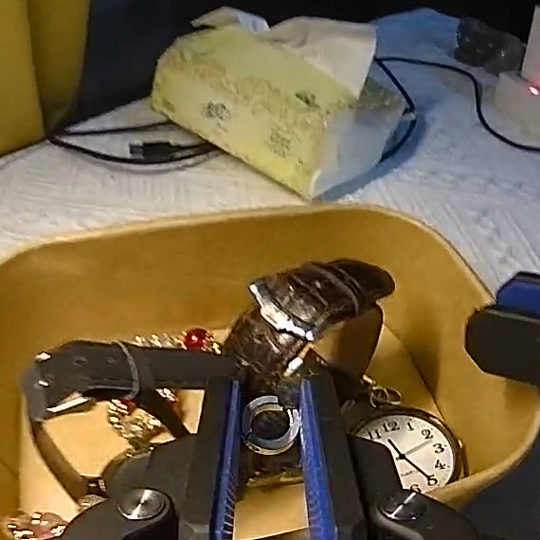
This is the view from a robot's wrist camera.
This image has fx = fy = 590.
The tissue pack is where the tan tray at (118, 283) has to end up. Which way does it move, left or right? right
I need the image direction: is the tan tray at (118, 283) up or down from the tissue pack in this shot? down
